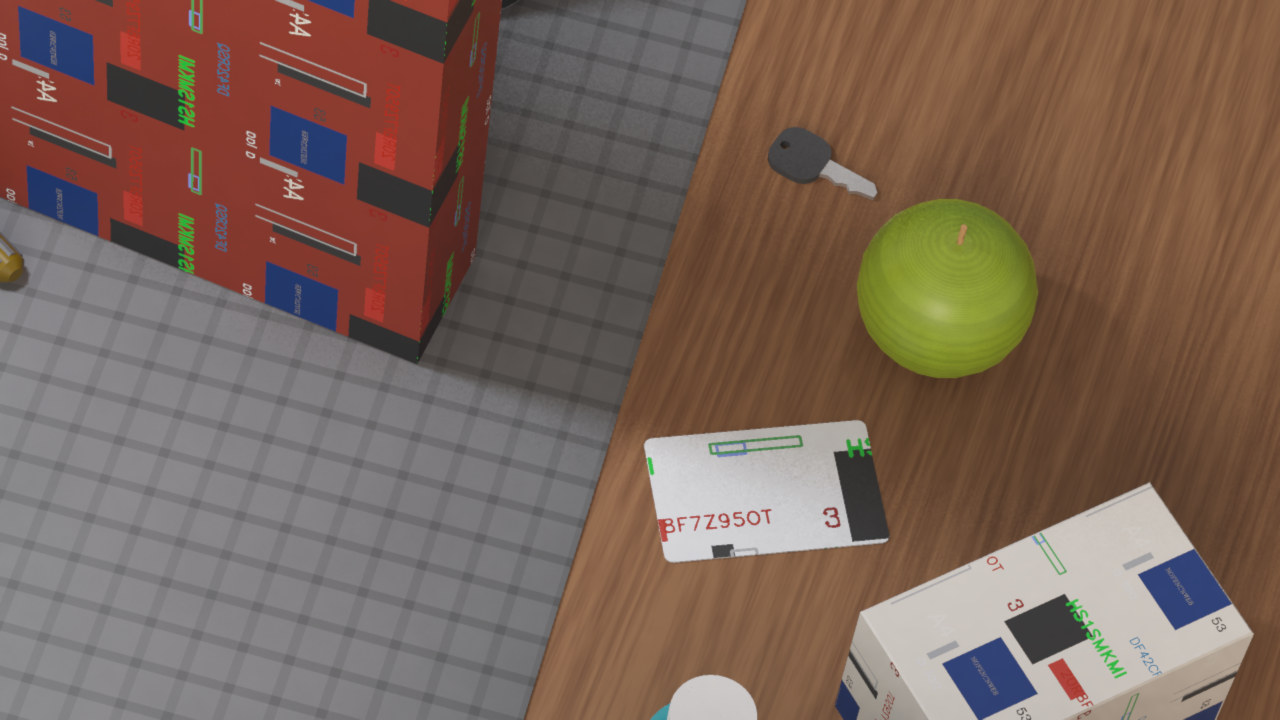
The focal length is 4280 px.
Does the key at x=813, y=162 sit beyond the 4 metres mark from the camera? No
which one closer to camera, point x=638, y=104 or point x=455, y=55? point x=455, y=55
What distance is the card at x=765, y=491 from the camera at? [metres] 1.6
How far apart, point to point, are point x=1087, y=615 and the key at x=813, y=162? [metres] 0.3
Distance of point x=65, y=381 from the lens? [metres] 1.6
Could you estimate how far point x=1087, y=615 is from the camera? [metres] 1.5
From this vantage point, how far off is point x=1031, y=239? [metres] 1.7
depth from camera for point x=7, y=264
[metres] 1.6
